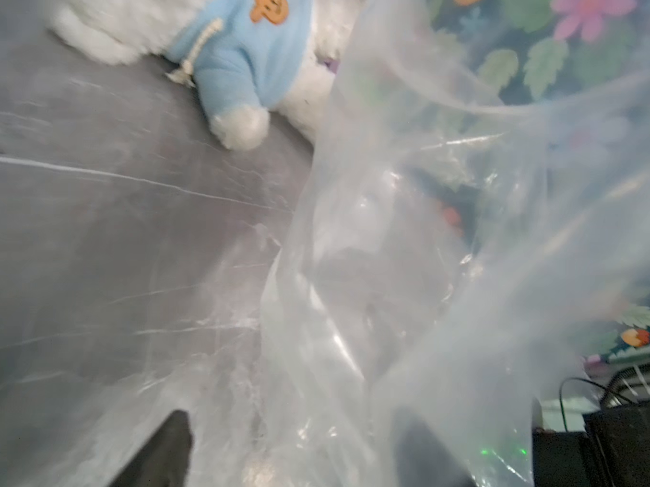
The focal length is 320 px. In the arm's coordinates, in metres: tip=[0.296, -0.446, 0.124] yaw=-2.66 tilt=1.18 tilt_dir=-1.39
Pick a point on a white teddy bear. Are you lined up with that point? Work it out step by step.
White teddy bear: at (232, 14)
Spot straight below the gripper: (177, 450)
Error right in the picture ≈ -0.041 m, ignoring height (the point only appears right of the landing spot because of the viewpoint)
Error up in the picture ≈ 0.254 m
Picture right, in the arm's axes = (cos(yaw), sin(yaw)) = (cos(-2.66), sin(-2.66)) = (-0.886, -0.463)
Picture up, in the arm's axes = (-sin(yaw), cos(yaw)) = (0.463, -0.886)
Move = error right × picture right + error up × picture up = -0.041 × (-0.886, -0.463) + 0.254 × (0.463, -0.886) = (0.154, -0.206) m
Goal = tip + move = (0.296, -0.446) + (0.154, -0.206) = (0.450, -0.652) m
Distance to move = √(0.154² + (-0.206)²) = 0.257 m
Lined up (within 0.02 m)? 0.257 ≥ 0.02, so no
